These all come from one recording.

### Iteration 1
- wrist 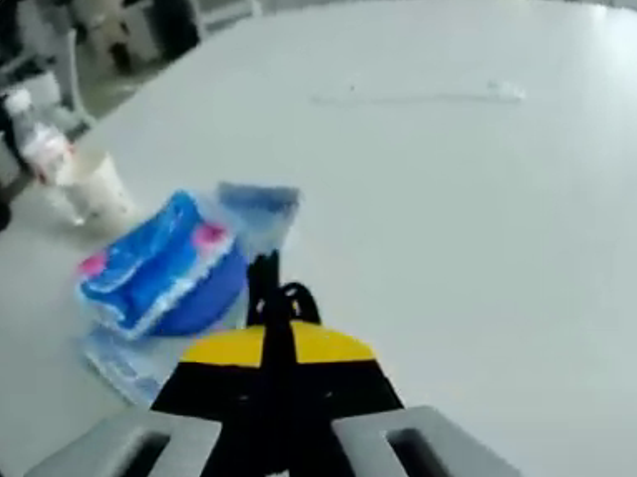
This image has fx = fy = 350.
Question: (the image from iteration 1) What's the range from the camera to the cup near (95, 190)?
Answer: 292 millimetres

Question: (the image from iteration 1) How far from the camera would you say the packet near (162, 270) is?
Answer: 261 millimetres


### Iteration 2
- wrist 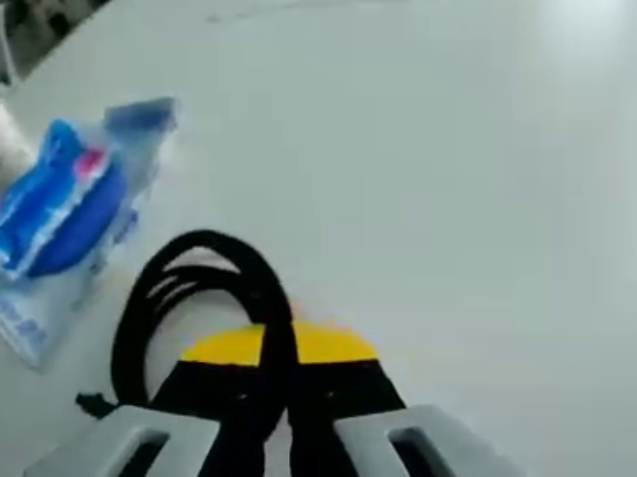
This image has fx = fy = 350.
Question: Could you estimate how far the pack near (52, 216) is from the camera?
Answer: 196 millimetres

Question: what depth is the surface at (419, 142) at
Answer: 203 millimetres

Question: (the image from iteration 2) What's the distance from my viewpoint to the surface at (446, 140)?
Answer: 200 millimetres

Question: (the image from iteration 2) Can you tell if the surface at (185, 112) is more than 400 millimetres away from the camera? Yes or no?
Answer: no

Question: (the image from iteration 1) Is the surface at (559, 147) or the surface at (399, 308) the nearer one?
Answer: the surface at (399, 308)

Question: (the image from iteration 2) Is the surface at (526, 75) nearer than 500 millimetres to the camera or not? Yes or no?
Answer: yes

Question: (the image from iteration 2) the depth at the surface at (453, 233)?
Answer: 169 millimetres

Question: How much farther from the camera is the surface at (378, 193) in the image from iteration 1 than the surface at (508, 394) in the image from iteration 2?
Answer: 189 millimetres

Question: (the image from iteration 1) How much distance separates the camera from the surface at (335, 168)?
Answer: 348 millimetres

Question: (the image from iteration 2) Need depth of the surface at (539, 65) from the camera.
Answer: 222 millimetres

